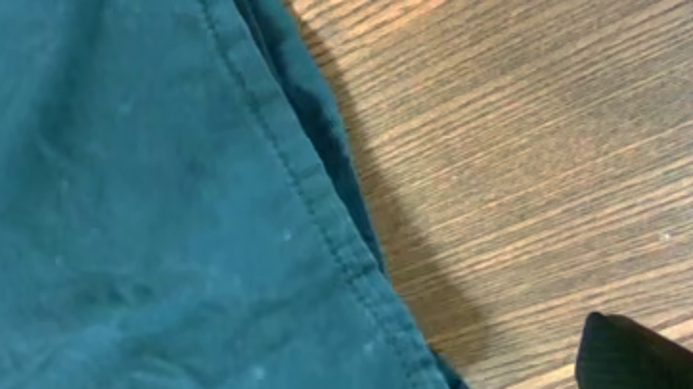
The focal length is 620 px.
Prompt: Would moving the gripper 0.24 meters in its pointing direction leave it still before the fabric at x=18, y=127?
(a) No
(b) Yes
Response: a

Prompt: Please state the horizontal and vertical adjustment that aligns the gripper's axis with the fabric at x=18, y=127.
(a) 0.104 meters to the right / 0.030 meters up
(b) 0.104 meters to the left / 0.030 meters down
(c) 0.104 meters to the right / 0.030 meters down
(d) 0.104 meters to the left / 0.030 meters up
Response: b

